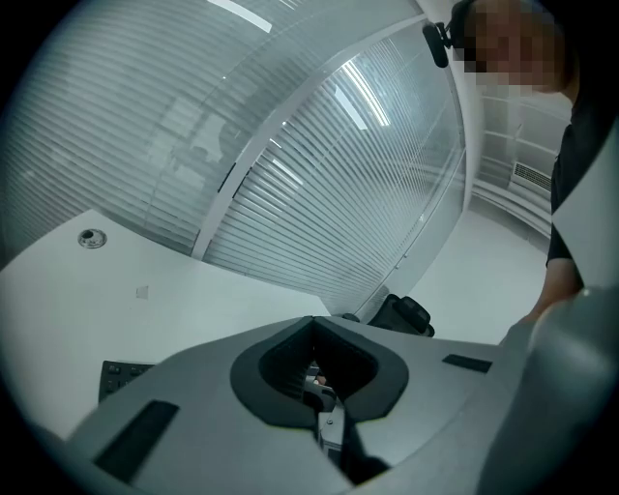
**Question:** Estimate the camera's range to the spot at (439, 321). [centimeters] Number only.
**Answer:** 127.1

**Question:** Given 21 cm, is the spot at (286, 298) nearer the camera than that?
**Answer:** No

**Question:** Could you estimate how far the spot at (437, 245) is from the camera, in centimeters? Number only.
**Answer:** 127.9

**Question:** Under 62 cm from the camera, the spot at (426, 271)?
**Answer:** No

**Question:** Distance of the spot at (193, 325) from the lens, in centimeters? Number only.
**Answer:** 20.0

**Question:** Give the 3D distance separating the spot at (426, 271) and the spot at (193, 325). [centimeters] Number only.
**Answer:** 208.9

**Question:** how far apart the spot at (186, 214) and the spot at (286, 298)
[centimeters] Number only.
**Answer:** 37.8

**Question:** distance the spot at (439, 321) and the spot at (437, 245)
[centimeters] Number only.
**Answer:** 91.0

